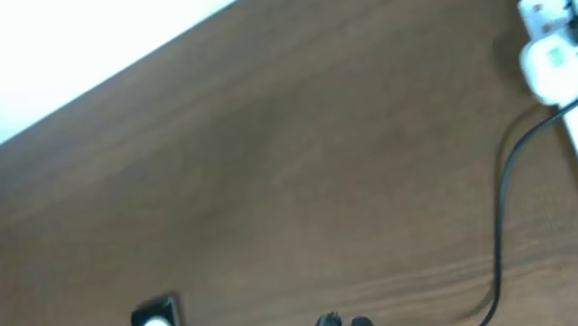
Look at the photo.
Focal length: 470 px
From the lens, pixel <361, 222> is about 46.1 cm away.
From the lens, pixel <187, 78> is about 63.7 cm away.
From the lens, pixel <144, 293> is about 60.1 cm away.
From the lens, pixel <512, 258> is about 37.9 cm away.
